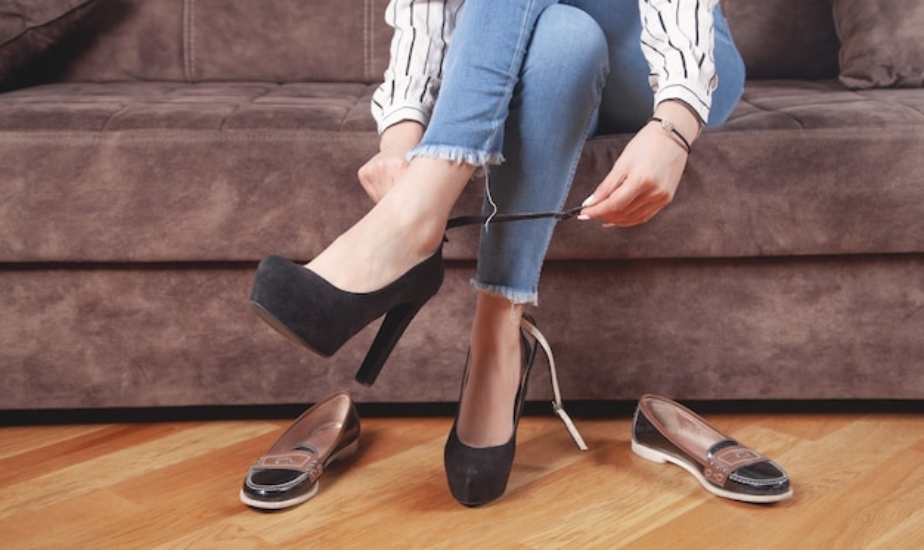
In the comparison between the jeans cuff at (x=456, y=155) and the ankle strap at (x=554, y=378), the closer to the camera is the jeans cuff.
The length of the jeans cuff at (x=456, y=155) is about 11 cm.
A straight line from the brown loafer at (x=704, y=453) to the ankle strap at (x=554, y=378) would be 23 cm long.
